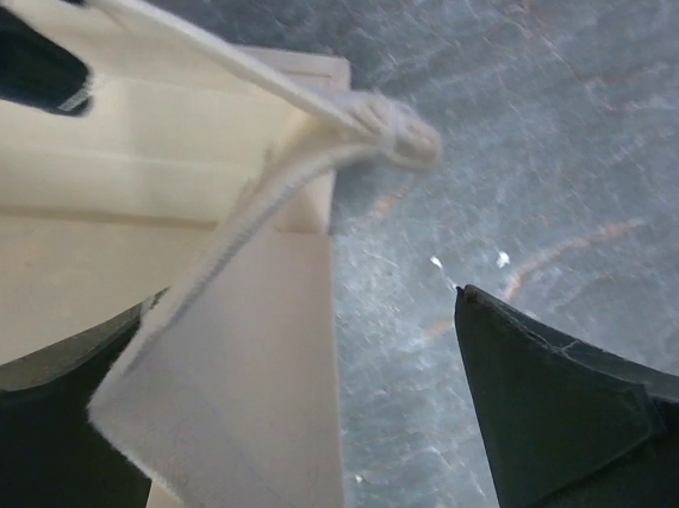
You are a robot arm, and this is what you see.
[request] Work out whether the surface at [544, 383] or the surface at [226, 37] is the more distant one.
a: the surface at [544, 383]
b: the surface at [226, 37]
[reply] b: the surface at [226, 37]
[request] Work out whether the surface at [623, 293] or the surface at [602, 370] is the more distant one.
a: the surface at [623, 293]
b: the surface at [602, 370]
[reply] a: the surface at [623, 293]
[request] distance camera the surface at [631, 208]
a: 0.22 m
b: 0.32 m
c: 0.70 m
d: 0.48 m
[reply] b: 0.32 m
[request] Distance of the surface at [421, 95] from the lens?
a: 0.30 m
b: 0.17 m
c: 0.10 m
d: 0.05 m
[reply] a: 0.30 m
